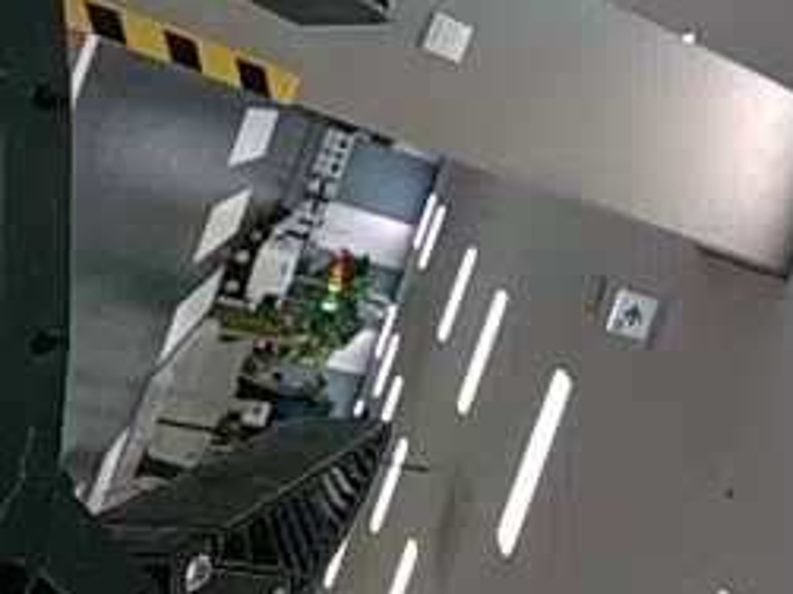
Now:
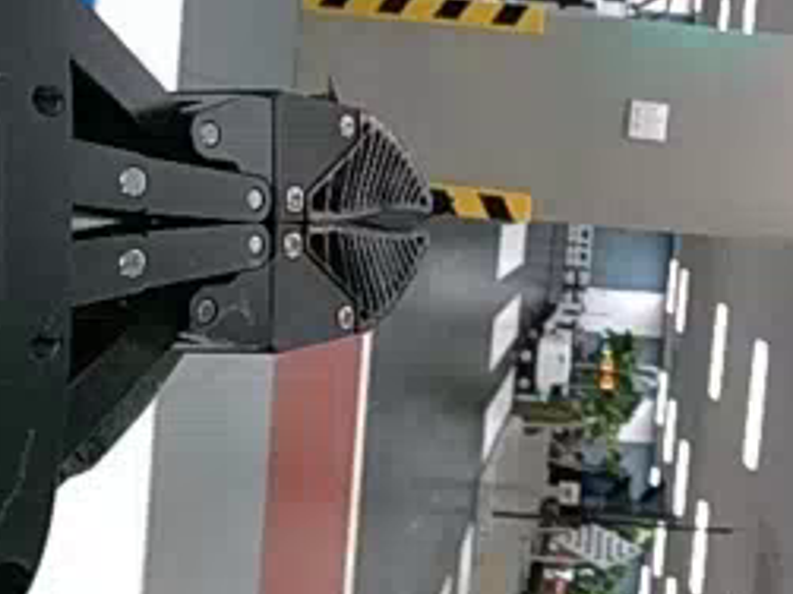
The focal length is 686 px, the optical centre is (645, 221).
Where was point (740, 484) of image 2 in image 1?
[448, 426]
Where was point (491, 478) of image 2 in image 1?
[164, 382]
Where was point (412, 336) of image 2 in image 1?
[98, 208]
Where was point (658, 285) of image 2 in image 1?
[410, 217]
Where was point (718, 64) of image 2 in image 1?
[532, 4]
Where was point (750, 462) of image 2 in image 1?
[462, 406]
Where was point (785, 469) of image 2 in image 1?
[494, 416]
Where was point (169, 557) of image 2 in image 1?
out of view
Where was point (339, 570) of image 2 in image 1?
out of view
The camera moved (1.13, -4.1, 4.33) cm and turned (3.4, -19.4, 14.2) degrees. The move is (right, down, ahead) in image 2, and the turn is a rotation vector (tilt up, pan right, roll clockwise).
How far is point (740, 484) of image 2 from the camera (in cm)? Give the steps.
Same point in image 1: (448, 426)
Lens distortion: small
Without the rotation = (448, 426) rotated by (-3.4, 19.4, -14.2) degrees = (742, 479)
Shift in y = 479 - 484 = -5 px, too small to triangulate
Depth by eye: about 704.8 cm
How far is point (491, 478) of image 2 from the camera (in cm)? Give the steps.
Same point in image 1: (164, 382)
Lens distortion: small
Without the rotation = (164, 382) rotated by (-3.4, 19.4, -14.2) degrees = (495, 472)
Shift in y = 472 - 478 = -6 px, too small to triangulate
Depth by eye: about 703.5 cm
